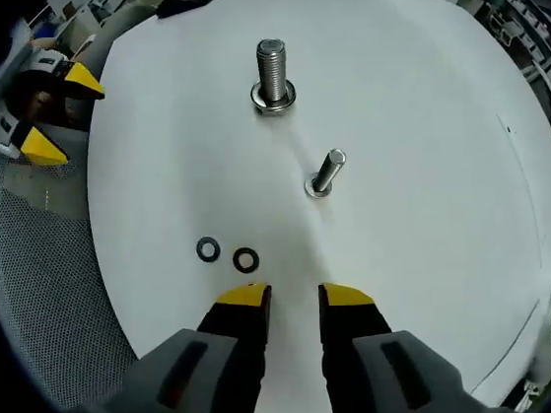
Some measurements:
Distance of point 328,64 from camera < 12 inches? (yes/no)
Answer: yes
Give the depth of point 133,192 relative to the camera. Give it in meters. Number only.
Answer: 0.159
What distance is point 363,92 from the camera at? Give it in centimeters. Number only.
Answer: 16.6
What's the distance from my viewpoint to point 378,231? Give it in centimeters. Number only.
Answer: 14.6
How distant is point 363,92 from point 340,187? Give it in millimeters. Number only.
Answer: 103
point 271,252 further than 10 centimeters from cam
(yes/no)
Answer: yes
